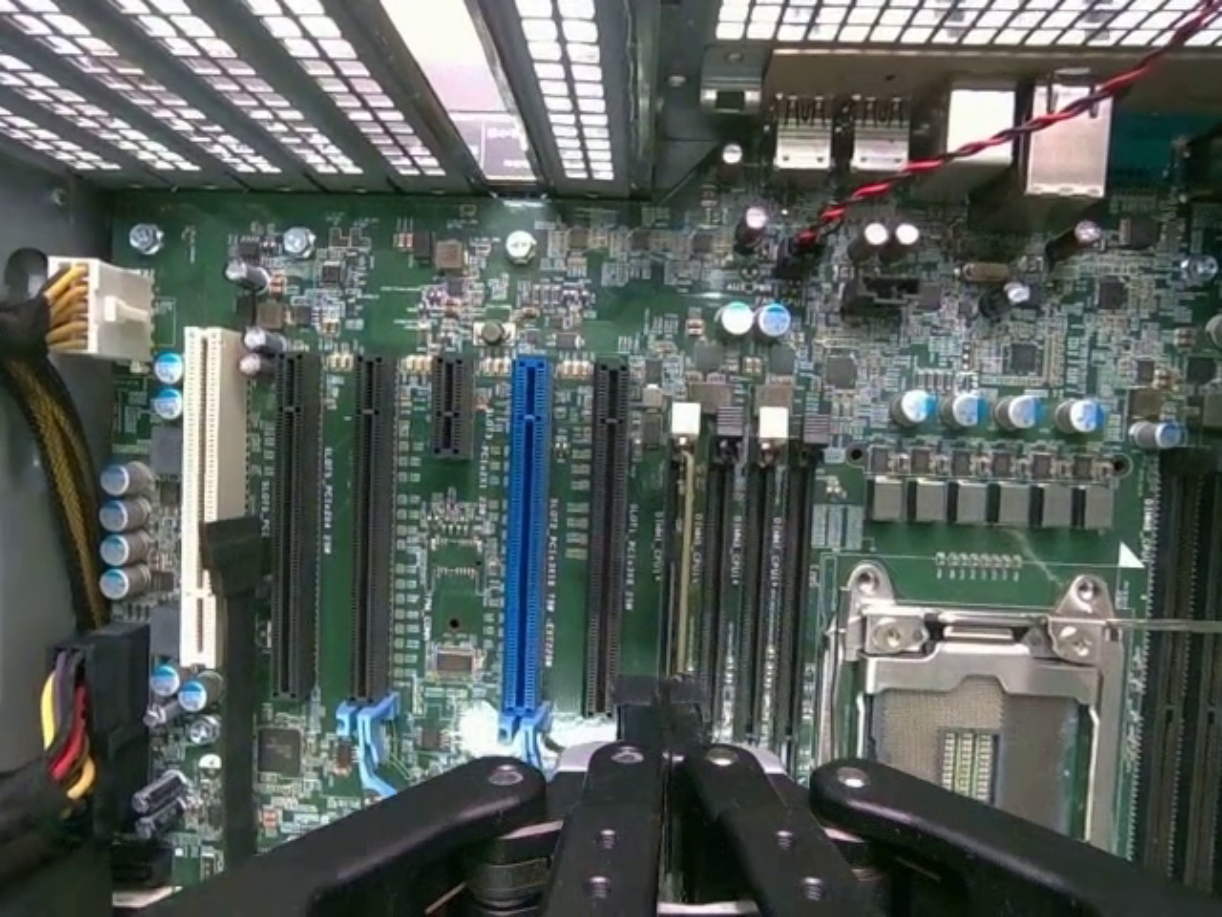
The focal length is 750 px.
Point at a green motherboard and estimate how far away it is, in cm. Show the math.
Location: (770, 520)
Edge pixels: (254, 514), (1187, 522)
Apparent size = √((1187 - 254)² + (522 - 514)²) = 933 px
Physical size ≈ 24.4 cm
Distance = focal length · physical size / apparent size = 750 · 24.4 / 933 = 19.6 cm
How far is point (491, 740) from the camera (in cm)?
20.3
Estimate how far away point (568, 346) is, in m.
0.196
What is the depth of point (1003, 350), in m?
0.192
